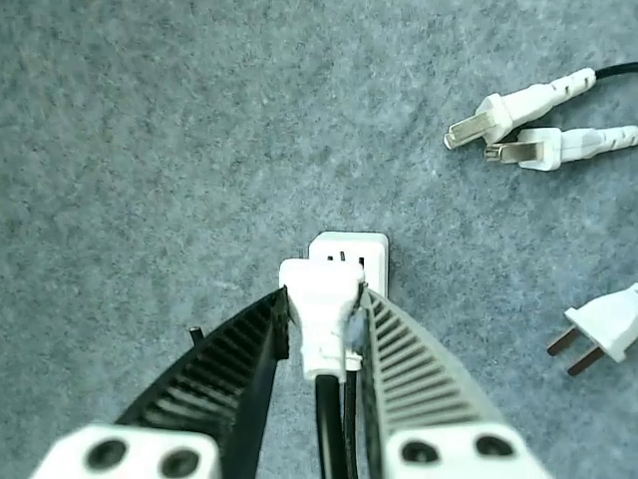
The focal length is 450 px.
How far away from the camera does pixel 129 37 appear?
19.0 centimetres

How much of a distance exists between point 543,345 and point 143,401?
161mm

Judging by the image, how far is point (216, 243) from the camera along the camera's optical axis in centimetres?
19.8

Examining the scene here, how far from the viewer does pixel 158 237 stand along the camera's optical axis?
0.661 ft

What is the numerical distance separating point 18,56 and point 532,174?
22.5cm

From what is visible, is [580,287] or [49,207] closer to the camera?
[580,287]

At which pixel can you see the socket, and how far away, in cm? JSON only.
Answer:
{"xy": [349, 250], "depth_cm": 17.0}

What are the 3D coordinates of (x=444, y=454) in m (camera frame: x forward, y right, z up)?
(0.073, 0.020, -0.034)

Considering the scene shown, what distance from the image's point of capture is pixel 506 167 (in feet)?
0.58

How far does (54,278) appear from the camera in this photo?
8.38 inches

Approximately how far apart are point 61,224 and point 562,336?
0.22 metres

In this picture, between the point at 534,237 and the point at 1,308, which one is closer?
the point at 534,237

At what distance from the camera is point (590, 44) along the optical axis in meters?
0.17

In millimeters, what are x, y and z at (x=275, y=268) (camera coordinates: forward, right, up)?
(196, -19, -13)

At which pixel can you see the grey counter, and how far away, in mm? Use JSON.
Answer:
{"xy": [151, 120], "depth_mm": 194}

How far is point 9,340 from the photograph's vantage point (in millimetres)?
222

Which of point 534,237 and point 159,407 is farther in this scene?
point 534,237

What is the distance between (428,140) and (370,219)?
0.04m

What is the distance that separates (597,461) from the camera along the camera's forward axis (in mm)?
190
